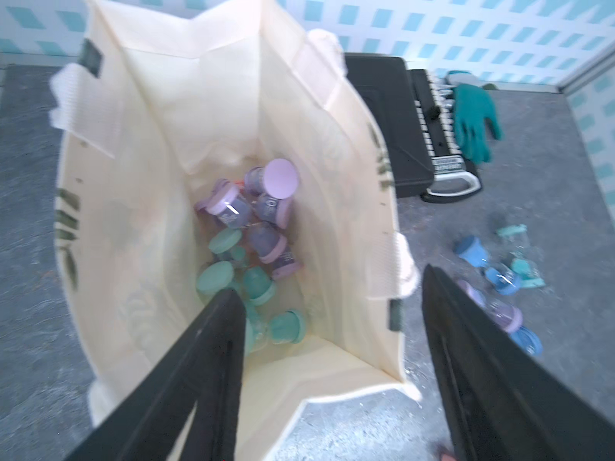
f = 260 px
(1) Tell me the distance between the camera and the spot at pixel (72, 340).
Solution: 12.7 inches
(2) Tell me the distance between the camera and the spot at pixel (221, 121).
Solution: 10.8 inches
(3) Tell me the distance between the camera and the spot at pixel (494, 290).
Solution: 17.9 inches
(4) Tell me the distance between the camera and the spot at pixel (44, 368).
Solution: 12.1 inches
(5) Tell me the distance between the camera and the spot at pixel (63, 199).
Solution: 5.1 inches
